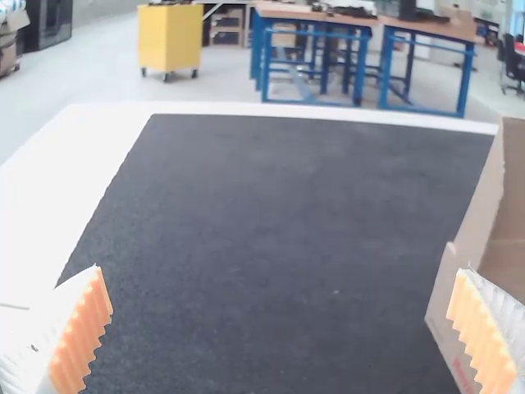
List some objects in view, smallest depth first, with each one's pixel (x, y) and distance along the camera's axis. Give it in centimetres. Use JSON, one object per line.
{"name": "cardboard box", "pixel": [504, 135], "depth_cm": 30.0}
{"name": "blue workbench", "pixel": [394, 30], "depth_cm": 294.2}
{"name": "yellow cabinet", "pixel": [170, 36], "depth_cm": 416.6}
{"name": "black cabinet", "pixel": [51, 20], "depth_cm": 589.1}
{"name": "cardboard box", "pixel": [237, 12], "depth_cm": 606.6}
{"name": "cardboard box", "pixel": [220, 20], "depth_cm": 615.6}
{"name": "black cabinet", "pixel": [488, 30], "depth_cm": 625.2}
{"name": "cardboard box", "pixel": [218, 36], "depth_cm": 631.5}

